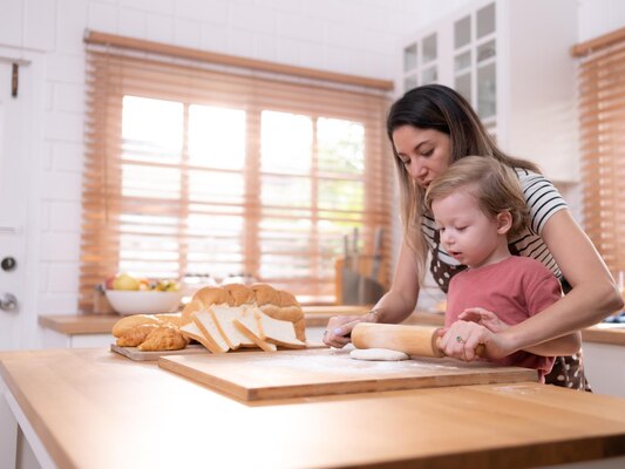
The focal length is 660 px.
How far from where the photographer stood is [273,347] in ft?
4.60

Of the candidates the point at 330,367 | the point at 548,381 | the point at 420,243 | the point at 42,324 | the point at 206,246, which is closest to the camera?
the point at 330,367

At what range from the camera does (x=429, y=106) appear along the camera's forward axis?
152cm

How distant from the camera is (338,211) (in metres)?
3.74

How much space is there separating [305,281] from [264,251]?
11.4 inches

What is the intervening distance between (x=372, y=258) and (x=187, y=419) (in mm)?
2921

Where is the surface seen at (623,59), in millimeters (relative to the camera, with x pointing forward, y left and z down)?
(2898, -1368, -771)

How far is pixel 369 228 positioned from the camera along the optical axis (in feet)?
12.5

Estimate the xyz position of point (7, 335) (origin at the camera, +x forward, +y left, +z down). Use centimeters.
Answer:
(295, 135, 45)

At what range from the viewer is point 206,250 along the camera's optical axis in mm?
3364

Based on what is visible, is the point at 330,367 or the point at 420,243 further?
the point at 420,243

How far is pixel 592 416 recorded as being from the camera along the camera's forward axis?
0.78 meters

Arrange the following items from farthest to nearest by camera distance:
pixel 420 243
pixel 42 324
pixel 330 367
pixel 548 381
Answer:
pixel 42 324
pixel 420 243
pixel 548 381
pixel 330 367

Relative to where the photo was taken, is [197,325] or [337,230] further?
[337,230]

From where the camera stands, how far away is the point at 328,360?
120 centimetres

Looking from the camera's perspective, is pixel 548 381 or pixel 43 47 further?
pixel 43 47

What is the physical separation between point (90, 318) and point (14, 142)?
946mm

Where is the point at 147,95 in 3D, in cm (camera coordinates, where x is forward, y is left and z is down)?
(325, 81, -68)

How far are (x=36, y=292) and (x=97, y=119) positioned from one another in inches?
33.4

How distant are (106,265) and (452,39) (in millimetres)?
2036

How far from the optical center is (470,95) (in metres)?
3.22

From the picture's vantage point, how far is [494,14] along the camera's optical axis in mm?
3067

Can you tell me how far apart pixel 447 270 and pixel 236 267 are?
200 centimetres
